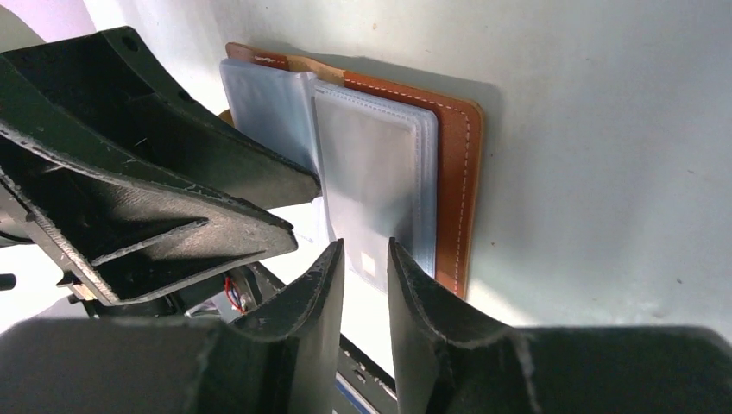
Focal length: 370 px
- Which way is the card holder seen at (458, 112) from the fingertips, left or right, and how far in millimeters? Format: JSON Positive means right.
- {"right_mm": 28}
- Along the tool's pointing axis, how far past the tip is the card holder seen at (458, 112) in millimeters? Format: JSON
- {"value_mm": 9}
